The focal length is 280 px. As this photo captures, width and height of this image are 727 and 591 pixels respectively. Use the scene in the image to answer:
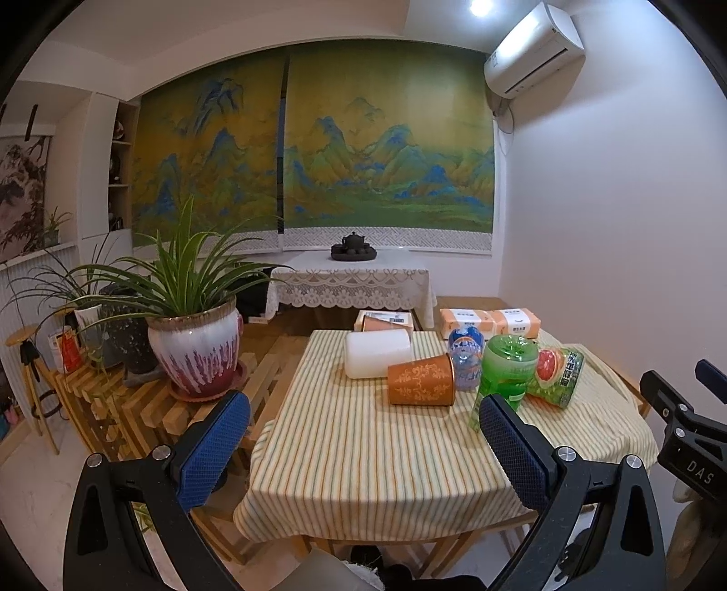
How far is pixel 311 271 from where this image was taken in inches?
48.43

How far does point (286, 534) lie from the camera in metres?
0.240

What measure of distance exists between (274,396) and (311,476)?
0.673 ft

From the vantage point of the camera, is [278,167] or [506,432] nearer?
[506,432]

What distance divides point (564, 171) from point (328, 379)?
147.5 cm

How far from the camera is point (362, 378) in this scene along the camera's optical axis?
1.438 feet

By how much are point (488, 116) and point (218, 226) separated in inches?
84.60

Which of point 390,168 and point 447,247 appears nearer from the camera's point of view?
point 390,168

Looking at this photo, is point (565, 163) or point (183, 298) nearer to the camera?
point (183, 298)

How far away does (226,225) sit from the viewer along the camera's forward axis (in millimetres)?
1807

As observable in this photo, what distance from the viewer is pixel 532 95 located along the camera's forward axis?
1.089 metres

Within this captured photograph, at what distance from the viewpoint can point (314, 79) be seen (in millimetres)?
1464

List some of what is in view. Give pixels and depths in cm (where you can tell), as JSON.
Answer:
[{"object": "landscape mural", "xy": [364, 159], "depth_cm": 168.8}, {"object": "white box", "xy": [392, 317]}, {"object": "orange patterned cup", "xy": [420, 380], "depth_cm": 34.5}, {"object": "white cup", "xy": [377, 353], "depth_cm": 40.5}, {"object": "blue bottle", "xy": [466, 359], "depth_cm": 39.2}, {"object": "worktop", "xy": [364, 455], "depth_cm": 28.5}]

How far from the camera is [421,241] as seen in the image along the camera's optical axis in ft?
6.146

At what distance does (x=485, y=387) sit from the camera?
0.964ft

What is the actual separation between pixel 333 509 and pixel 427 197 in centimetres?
187.1

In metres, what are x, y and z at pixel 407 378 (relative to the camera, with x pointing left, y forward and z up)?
(-0.054, 0.350, -0.090)

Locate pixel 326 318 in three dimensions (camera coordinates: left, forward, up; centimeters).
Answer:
(23.2, 166.2, -6.0)
